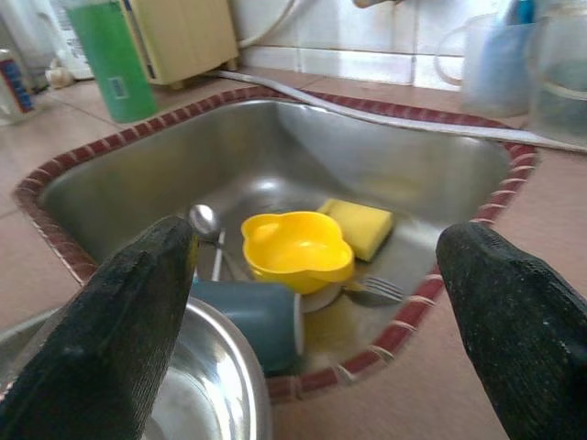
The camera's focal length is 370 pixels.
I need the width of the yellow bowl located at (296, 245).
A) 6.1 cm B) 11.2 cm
B
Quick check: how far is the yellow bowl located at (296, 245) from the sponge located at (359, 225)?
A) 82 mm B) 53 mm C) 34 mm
A
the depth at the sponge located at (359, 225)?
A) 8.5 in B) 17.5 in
B
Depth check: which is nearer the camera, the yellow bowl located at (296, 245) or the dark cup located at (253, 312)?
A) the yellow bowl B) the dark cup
B
